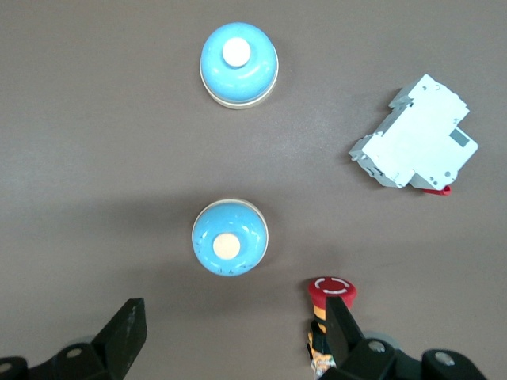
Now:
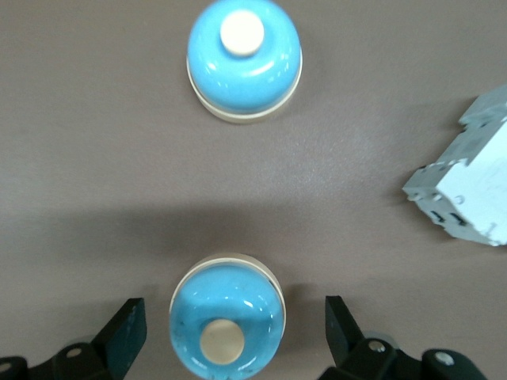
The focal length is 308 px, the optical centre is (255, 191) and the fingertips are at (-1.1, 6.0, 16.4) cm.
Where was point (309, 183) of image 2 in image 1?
[284, 149]
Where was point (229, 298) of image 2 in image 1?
[231, 223]
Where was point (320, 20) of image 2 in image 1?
[292, 34]
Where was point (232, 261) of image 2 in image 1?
[232, 201]
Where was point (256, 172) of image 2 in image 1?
[248, 142]
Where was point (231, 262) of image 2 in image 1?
[231, 202]
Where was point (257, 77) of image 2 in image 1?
[247, 78]
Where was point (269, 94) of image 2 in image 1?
[256, 89]
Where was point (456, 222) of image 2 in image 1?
[379, 174]
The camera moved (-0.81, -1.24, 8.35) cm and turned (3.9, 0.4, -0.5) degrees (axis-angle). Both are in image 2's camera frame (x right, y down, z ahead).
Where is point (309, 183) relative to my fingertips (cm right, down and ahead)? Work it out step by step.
In image 1: (284, 149)
Lens distortion: small
Without the rotation = (284, 149) rotated by (-3.9, -0.4, 0.5) degrees = (282, 170)
Parallax in x = 282 - 309 = -27 px
Pixels from centre = 282 - 255 = 27 px
Depth = (focal length * move right - pixels from centre * move ahead) / parallax = (308 * (-0.81) - 27 * 8.35) / (-27) = (-249.48 - 225.45) / (-27) = -474.93 / (-27) = 17.6 cm
Right of the camera = (x - centre x) * depth / focal length = (309 - 255) * 17.6 / 308 = 3.1 cm
Down from the camera = (y - centre y) * depth / focal length = (183 - 191) * 17.6 / 308 = -0.5 cm
Offset = (right, down, depth) - fingertips = (3.1, -0.5, 17.6) - (-1.1, 6.0, 16.4) = (4.2, -6.5, 1.2) cm
Between the fingers? no
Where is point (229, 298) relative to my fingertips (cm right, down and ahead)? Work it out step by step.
In image 1: (231, 223)
Lens distortion: small
Without the rotation = (231, 223) rotated by (-3.9, -0.4, 0.5) degrees = (228, 244)
Parallax in y = 244 - 298 = -54 px
Pixels from centre = 244 - 191 = 53 px
Depth = (focal length * move down - pixels from centre * move ahead) / parallax = (308 * (-1.24) - 53 * 8.35) / (-54) = (-381.92 - 442.55) / (-54) = -824.47 / (-54) = 15.3 cm
Right of the camera = (x - centre x) * depth / focal length = (229 - 255) * 15.3 / 308 = -1.3 cm
Down from the camera = (y - centre y) * depth / focal length = (298 - 191) * 15.3 / 308 = 5.3 cm
Offset = (right, down, depth) - fingertips = (-1.3, 5.3, 15.3) - (-1.1, 6.0, 16.4) = (-0.2, -0.7, -1.1) cm
Between the fingers? yes
